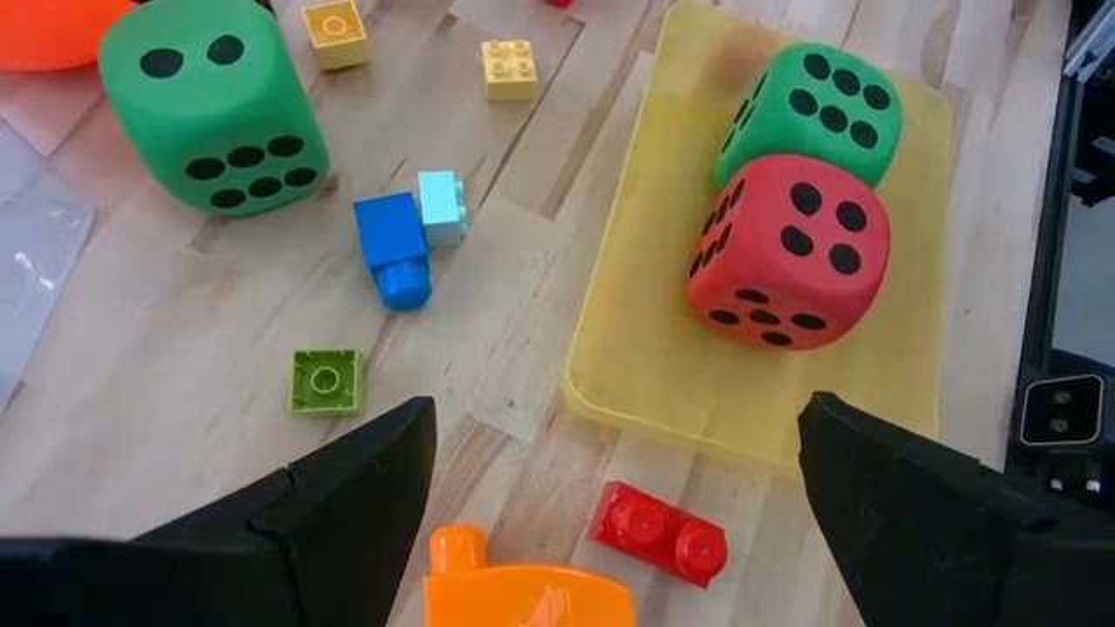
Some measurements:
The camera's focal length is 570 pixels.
From the viewpoint of this photo, the lime square brick seen at (326, 382) is twenty-eight centimetres away.
In this image, the depth of the blue brick seen at (392, 246) is roughly thirty centimetres.
The lime square brick seen at (326, 382) is roughly three centimetres across.
The estimated depth of the small red brick seen at (661, 526) from the camera is twenty-seven centimetres.
In the real scene, the small red brick seen at (661, 526) and the blue brick seen at (392, 246) are separated by twenty centimetres, point to point.
